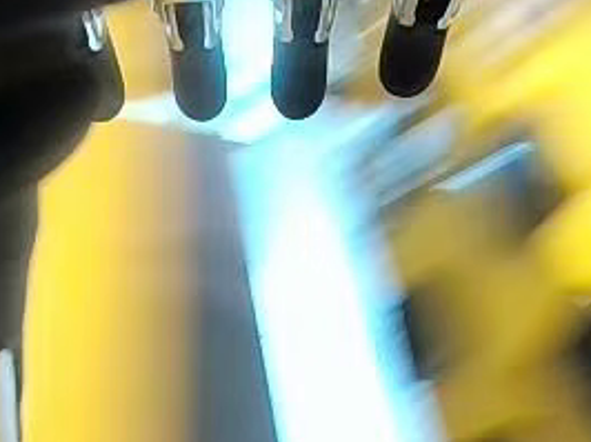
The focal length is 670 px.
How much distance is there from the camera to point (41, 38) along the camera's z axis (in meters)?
0.062

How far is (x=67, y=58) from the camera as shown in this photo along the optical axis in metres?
0.066

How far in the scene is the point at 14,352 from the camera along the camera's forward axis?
0.275 ft

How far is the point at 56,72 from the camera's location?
6.5 cm

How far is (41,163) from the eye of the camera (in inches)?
2.66

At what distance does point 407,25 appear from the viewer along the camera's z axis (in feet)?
0.526

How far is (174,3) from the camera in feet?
0.476

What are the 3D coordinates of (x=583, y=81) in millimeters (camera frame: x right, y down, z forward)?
(255, -125, 616)

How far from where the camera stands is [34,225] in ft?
0.249

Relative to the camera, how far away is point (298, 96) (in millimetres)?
188
